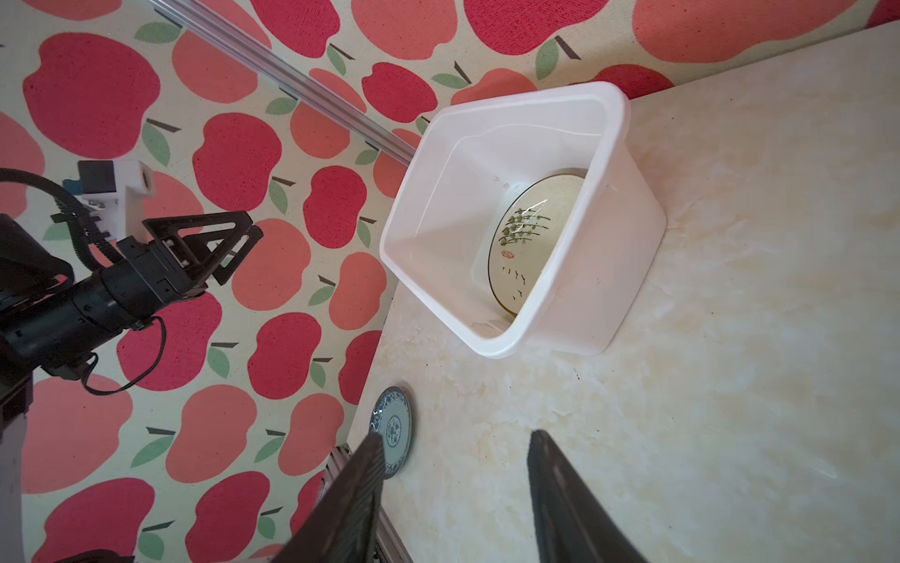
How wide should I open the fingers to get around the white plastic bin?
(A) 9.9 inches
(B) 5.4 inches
(A) 9.9 inches

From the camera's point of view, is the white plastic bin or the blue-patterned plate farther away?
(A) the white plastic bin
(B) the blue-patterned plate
(B) the blue-patterned plate

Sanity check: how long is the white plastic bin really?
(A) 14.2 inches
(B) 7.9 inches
(A) 14.2 inches

